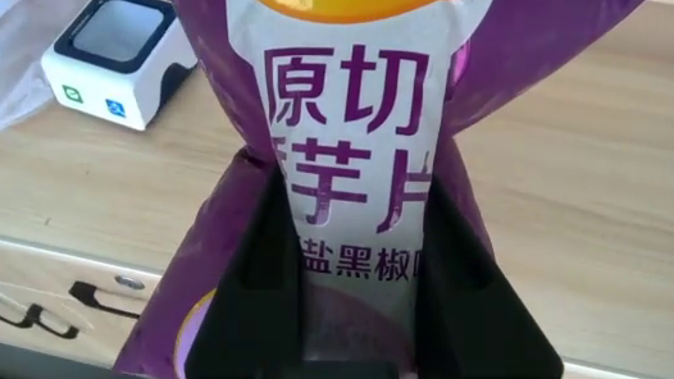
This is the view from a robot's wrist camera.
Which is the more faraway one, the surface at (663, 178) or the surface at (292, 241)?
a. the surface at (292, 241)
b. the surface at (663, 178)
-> b
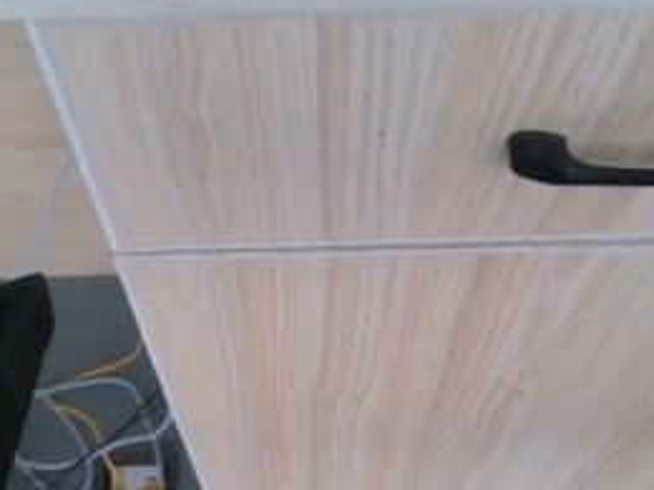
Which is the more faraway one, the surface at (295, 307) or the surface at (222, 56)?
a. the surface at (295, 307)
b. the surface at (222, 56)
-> a
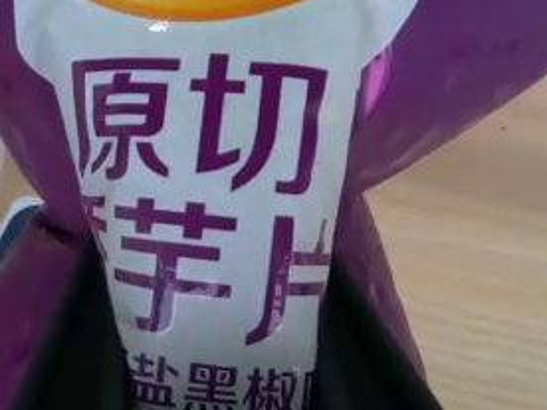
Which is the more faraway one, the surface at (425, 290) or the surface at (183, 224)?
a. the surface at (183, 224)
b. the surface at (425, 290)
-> b
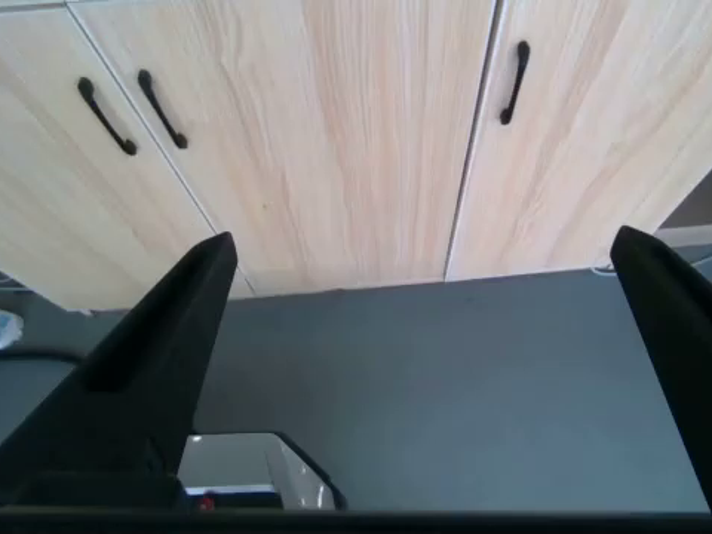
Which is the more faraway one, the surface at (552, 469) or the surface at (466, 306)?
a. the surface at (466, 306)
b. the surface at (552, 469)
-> a
